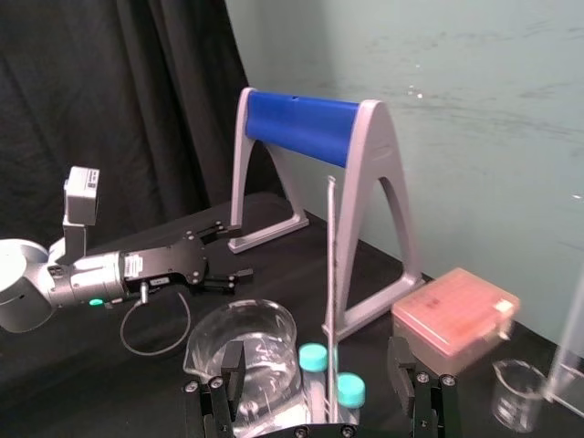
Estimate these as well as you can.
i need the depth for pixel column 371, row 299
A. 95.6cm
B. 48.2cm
B.

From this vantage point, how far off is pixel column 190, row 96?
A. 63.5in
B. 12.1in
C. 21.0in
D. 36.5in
D.

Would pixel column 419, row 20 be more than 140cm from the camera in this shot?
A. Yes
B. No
B.

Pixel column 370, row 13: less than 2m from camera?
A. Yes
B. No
A.

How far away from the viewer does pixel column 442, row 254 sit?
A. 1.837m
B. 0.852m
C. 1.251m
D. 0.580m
B.

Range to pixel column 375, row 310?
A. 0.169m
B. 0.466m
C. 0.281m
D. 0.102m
B.

